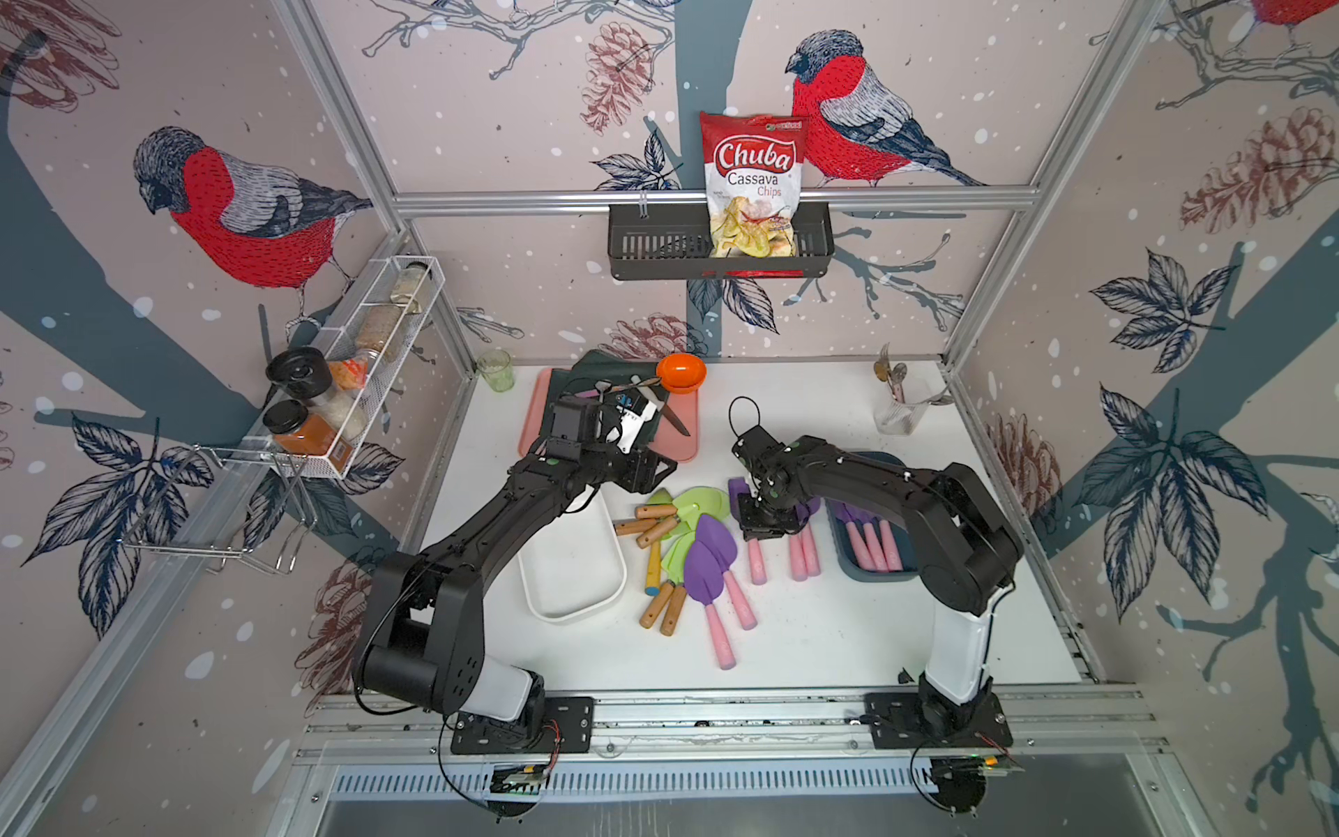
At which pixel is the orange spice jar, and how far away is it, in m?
(295, 428), 0.602 m
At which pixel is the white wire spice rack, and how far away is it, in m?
(325, 436), 0.642 m
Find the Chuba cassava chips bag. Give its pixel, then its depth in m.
(752, 164), 0.833 m
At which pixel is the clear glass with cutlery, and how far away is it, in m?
(895, 416), 1.053 m
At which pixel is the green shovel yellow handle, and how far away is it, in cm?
(651, 586), 84.8 cm
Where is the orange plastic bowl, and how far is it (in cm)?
(678, 372), 115.0 cm
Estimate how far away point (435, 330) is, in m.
1.145
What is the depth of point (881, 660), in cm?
80.9
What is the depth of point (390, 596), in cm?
44.2
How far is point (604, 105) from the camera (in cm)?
85.6
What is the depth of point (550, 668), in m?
0.802
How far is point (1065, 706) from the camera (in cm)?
77.1
